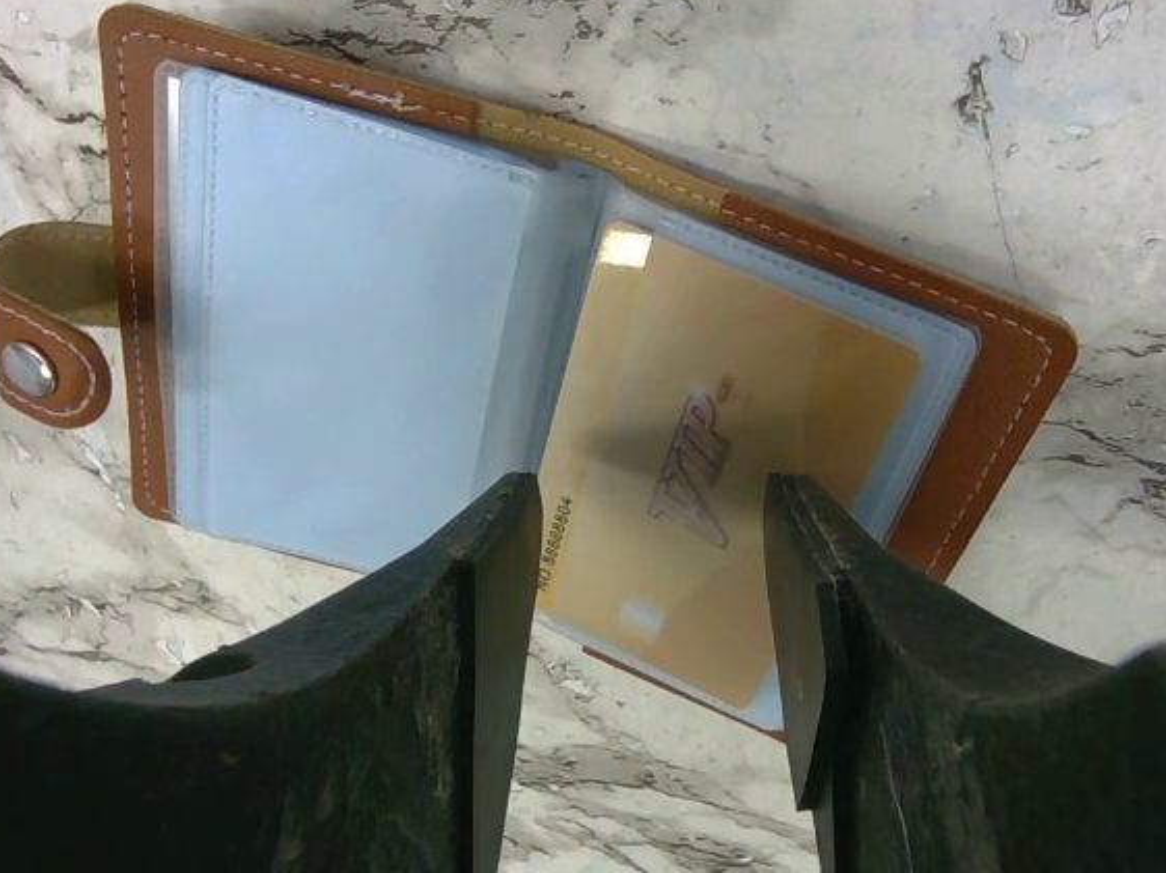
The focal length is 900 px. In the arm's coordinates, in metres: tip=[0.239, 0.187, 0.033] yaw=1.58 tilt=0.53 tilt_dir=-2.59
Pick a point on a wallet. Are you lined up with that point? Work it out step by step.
Wallet: at (434, 293)
Spot straight below the gripper: (669, 466)
Gap right in the picture ≈ -0.039 m
Gap up in the picture ≈ 0.030 m
Picture right, in the arm's axes = (cos(yaw), sin(yaw)) = (cos(1.58), sin(1.58)) = (-0.009, 1.000)
Picture up, in the arm's axes = (-sin(yaw), cos(yaw)) = (-1.000, -0.009)
Move = gap right × picture right + gap up × picture up = -0.039 × (-0.009, 1.000) + 0.030 × (-1.000, -0.009) = (-0.030, -0.039) m
Goal = tip + move = (0.239, 0.187) + (-0.030, -0.039) = (0.209, 0.148) m
Length of the move = √((-0.030)² + (-0.039)²) = 0.049 m
Lined up (within 0.02 m)? 0.049 ≥ 0.02, so no
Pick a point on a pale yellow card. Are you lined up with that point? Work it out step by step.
Pale yellow card: at (735, 386)
Spot straight below the gripper: (669, 466)
Gap right in the picture ≈ 0.012 m
Gap up in the picture ≈ 0.017 m
Picture right, in the arm's axes = (cos(yaw), sin(yaw)) = (cos(1.58), sin(1.58)) = (-0.009, 1.000)
Picture up, in the arm's axes = (-sin(yaw), cos(yaw)) = (-1.000, -0.009)
Move = gap right × picture right + gap up × picture up = 0.012 × (-0.009, 1.000) + 0.017 × (-1.000, -0.009) = (-0.017, 0.012) m
Goal = tip + move = (0.239, 0.187) + (-0.017, 0.012) = (0.222, 0.199) m
Length of the move = √((-0.017)² + 0.012²) = 0.021 m
Lined up (within 0.02 m)? 0.021 ≥ 0.02, so no
